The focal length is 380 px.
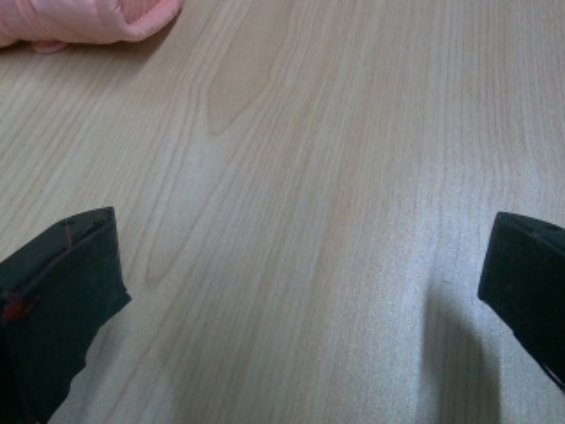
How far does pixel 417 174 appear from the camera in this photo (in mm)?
127

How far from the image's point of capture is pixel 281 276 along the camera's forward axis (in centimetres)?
11.2

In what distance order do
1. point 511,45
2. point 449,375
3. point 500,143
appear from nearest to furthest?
1. point 449,375
2. point 500,143
3. point 511,45

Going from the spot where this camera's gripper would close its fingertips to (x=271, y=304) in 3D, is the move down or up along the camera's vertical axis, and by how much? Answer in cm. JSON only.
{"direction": "down", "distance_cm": 2.0}

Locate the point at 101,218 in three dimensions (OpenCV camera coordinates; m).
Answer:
(-0.040, 0.001, 0.083)

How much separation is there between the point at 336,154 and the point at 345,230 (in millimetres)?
29

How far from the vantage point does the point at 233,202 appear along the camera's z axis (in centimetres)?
12.5

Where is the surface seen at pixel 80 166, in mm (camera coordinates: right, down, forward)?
(-74, -16, 136)

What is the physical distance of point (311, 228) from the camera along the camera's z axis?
0.119 m

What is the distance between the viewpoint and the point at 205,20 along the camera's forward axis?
17.4 cm

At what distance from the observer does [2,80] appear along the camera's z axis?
0.535ft

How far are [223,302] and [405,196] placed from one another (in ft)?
0.214

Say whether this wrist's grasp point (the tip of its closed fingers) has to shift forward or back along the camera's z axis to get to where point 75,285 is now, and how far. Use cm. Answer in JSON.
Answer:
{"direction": "back", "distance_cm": 4.1}

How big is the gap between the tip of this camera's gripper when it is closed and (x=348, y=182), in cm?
2.7

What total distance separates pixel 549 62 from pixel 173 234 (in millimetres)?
154

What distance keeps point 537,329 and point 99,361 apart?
0.342 ft

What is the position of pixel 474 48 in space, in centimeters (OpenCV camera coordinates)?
(7.6, -6.5, 15.6)

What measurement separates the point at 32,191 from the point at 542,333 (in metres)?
0.153

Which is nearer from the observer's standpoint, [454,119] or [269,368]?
[269,368]

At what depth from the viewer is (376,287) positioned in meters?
0.109

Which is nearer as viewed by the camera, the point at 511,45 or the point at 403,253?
the point at 403,253

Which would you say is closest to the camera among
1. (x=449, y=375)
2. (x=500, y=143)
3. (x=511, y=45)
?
(x=449, y=375)

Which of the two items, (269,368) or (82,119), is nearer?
(269,368)

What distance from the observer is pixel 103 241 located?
0.269 feet

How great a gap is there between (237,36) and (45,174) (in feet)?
0.321

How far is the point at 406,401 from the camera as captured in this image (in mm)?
95

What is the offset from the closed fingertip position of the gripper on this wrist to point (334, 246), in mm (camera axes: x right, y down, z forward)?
(11, 4, 3)
